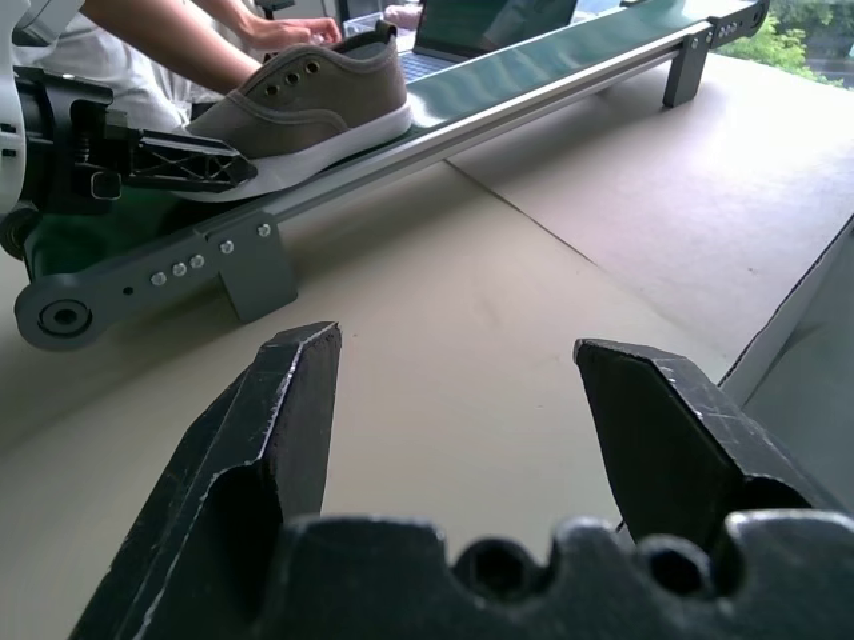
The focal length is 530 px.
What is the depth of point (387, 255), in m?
0.348
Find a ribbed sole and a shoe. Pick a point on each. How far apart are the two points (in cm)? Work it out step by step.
Ribbed sole: at (280, 172), depth ≈ 29.0 cm
Shoe: at (318, 106), depth ≈ 28.4 cm
Offset across the image ≈ 4.0 cm
Depth offset = 29.0 - 28.4 = 0.6 cm
Distance = sqrt(offset across the image^2 + depth offset^2) = sqrt(4.0^2 + 0.6^2) = 4.0 cm
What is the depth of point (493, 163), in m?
0.420
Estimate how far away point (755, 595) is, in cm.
5.0
